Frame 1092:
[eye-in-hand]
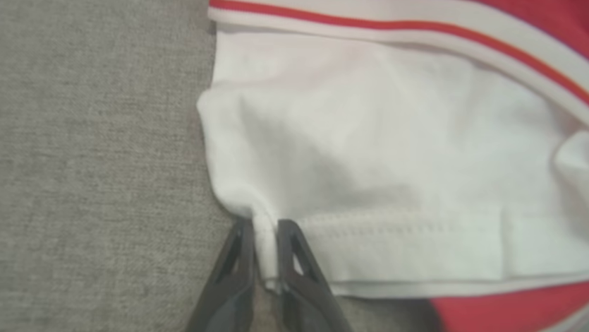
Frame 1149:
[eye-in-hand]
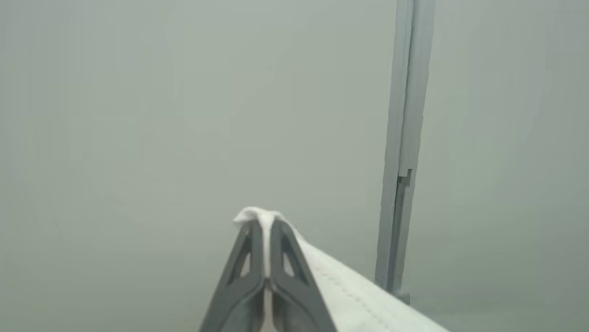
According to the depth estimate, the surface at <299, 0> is 59.6 cm from the camera.
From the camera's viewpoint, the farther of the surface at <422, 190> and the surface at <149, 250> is the surface at <422, 190>.
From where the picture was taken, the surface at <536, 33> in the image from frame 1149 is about 68.9 cm away.
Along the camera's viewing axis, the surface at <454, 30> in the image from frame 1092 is 12.0 cm out.
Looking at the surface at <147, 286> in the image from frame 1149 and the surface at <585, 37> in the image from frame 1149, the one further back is the surface at <585, 37> in the image from frame 1149.
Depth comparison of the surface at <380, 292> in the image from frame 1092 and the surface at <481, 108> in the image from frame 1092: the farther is the surface at <481, 108> in the image from frame 1092.
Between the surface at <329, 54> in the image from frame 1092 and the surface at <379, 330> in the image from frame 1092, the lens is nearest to the surface at <379, 330> in the image from frame 1092.
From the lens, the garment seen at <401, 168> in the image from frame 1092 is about 9.8 cm away.
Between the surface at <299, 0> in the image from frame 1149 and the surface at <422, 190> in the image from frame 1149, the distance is 41.7 cm.
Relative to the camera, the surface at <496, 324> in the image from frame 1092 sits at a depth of 8.5 cm.
